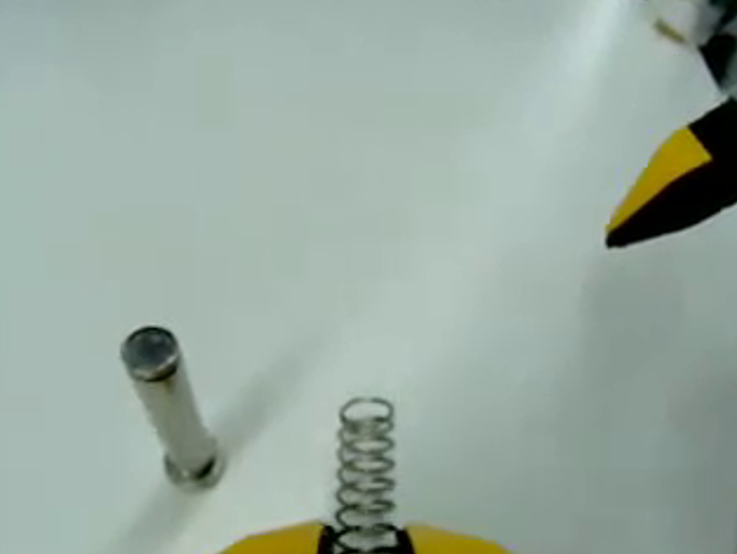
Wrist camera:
(1) What is the depth value of the spot at (29, 241) (cm)? Format: JSON
Solution: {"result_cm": 17.5}
(2) If you measured from the camera, would the spot at (45, 517) or the spot at (641, 399) be closer? Format: JSON
Solution: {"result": "spot at (45, 517)"}
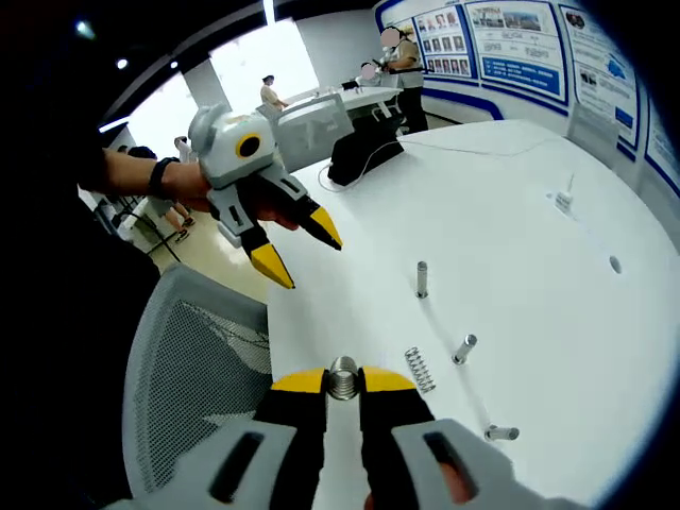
(3) What is the depth value of the spot at (329, 254) (cm)? Format: JSON
Solution: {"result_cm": 36.7}
(4) If you measured from the camera, would the spot at (414, 313) or the spot at (459, 247) be closer? Format: JSON
Solution: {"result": "spot at (414, 313)"}
